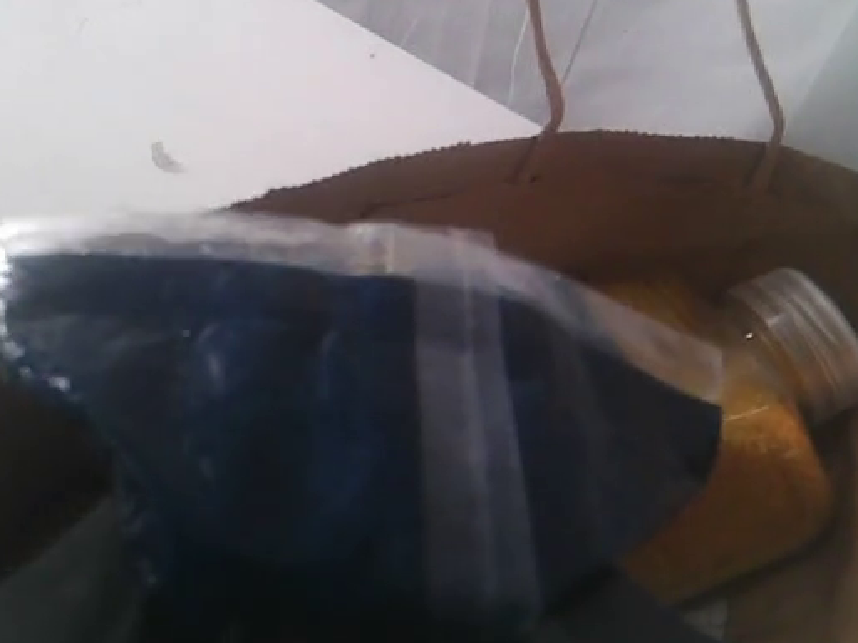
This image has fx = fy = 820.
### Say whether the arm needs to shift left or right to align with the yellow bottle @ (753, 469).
The answer is right.

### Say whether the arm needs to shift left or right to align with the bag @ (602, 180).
The answer is right.

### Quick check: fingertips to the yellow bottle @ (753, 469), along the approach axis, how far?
Still 5.7 centimetres.

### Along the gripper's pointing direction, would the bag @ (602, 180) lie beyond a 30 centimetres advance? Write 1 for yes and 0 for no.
0

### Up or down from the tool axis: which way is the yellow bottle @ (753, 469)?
It's down.

